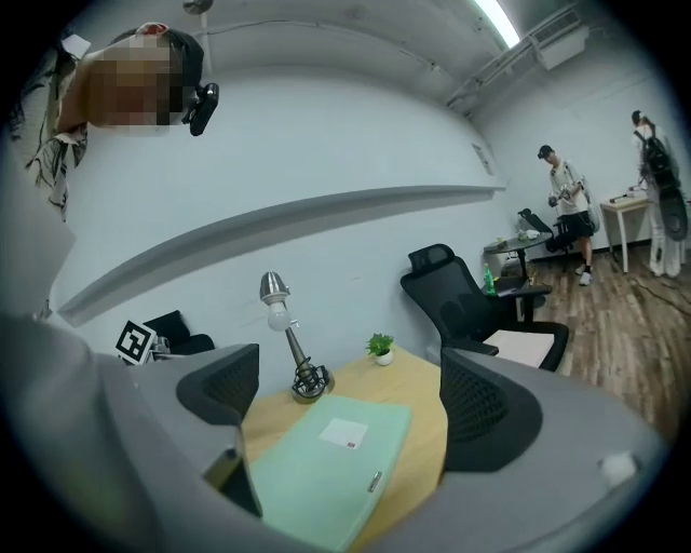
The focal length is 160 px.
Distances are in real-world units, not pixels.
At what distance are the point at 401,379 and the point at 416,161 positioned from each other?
147.4 centimetres

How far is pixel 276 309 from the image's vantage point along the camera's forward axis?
0.31 m

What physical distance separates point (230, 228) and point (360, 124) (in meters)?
1.17

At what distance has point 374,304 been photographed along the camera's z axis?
103.5cm

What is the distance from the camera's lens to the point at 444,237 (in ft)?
4.42

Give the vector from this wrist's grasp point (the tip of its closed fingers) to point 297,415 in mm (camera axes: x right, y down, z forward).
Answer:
(-130, 355, 253)

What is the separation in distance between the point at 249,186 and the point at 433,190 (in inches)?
56.77

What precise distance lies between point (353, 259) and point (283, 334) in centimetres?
60.2

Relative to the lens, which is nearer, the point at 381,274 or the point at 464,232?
the point at 381,274

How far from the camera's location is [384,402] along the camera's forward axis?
0.33m

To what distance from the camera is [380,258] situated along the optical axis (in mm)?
1086

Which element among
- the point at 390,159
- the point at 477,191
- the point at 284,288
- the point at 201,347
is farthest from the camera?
the point at 477,191

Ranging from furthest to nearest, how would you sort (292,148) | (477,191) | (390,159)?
(477,191) > (390,159) > (292,148)

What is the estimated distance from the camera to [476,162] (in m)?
1.63

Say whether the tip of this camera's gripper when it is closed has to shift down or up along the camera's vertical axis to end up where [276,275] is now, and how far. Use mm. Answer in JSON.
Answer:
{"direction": "up", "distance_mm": 41}

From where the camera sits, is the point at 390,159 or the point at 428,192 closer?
the point at 390,159

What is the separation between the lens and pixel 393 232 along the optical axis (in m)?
1.15

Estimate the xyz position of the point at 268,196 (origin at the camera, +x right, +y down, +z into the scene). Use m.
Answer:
(-0.390, -0.372, 0.731)

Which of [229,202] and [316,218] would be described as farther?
[316,218]

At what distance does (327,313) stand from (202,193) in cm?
93.5

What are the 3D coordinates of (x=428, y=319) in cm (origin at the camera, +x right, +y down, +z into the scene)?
(64.5, 38.6, 118.3)

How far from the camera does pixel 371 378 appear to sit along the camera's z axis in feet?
1.46

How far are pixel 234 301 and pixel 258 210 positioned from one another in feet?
1.61

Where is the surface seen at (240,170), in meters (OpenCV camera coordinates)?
(-0.557, -0.527, 0.689)

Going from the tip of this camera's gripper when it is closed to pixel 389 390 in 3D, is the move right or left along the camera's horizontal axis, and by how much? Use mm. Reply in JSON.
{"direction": "right", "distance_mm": 121}

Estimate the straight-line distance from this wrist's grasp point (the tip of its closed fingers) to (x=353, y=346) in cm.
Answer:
95.1

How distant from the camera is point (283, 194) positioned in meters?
0.76
